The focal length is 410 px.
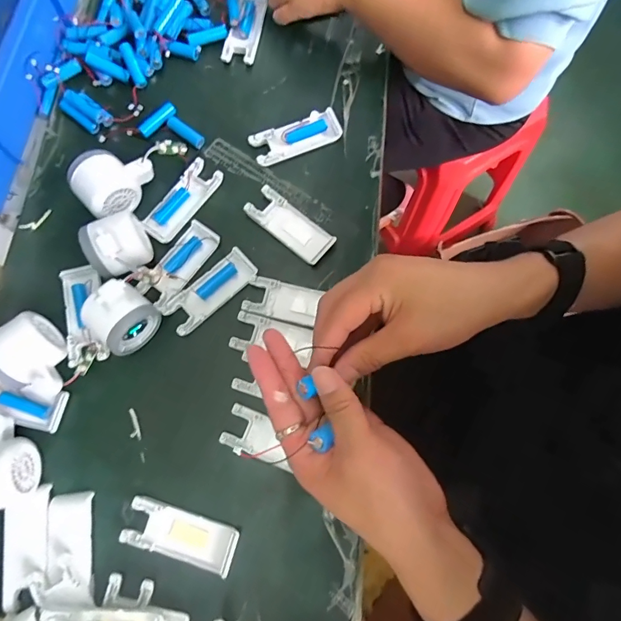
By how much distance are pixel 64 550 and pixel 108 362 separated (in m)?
0.173

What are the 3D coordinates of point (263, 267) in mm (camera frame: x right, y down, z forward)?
(-51, -47, 437)

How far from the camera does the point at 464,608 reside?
24.4 centimetres

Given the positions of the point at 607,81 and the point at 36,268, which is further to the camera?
the point at 607,81

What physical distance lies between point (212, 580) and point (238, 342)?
21.9 cm

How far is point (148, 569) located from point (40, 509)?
118 millimetres

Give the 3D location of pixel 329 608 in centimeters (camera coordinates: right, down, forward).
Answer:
(1.7, 26.9, 36.8)

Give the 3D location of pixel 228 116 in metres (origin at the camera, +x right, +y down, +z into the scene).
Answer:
(-0.102, -0.241, 0.501)

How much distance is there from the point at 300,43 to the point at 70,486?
1.896 ft

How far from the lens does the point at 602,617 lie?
0.241 m

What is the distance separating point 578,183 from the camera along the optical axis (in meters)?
1.539

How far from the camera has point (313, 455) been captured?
25.6 centimetres

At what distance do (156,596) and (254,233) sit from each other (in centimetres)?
36.4

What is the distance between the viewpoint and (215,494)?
0.391 meters

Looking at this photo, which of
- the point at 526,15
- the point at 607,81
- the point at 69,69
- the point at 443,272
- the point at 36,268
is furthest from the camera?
the point at 607,81

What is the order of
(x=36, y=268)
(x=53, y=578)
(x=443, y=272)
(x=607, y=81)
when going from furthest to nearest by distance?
(x=607, y=81)
(x=36, y=268)
(x=53, y=578)
(x=443, y=272)

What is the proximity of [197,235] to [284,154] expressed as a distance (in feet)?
0.465

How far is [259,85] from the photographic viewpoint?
0.514 meters

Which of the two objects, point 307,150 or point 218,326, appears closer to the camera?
point 218,326

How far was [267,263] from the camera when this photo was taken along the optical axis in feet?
1.438

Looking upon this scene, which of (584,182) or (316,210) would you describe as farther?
(584,182)

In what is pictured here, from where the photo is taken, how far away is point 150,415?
408 millimetres

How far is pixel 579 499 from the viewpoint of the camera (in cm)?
28.1
